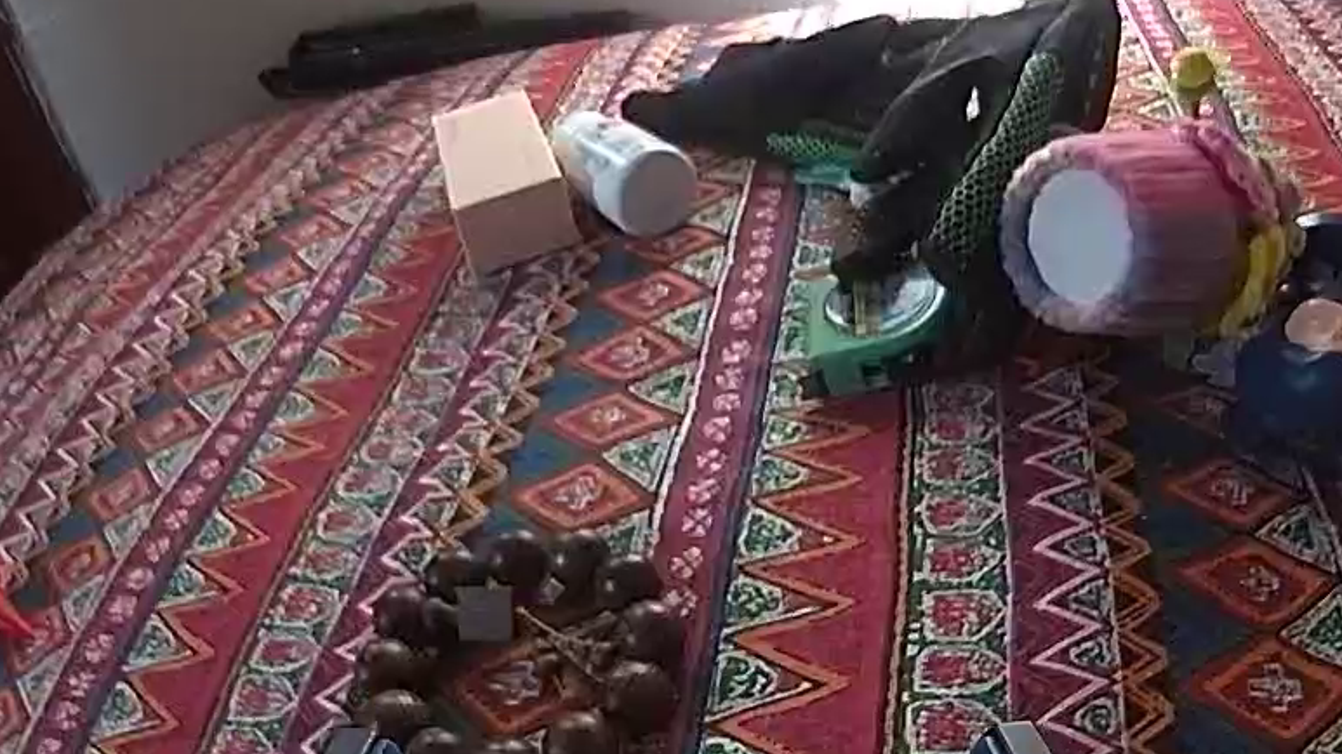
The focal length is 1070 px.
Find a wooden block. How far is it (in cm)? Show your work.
Pixel: (511, 202)
Edges: (449, 198), (556, 163)
Size in pixels = √((556 - 449)² + (198 - 163)²) = 113 px
Physical size ≈ 5.2 cm
Distance from the camera = focal length × physical size / size in pixels = 1070 × 5.2 / 113 = 49.2 cm
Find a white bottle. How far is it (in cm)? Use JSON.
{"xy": [637, 178], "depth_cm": 46.5}
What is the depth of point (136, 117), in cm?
90.3
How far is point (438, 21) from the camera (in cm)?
79.3
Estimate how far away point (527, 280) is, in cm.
48.1
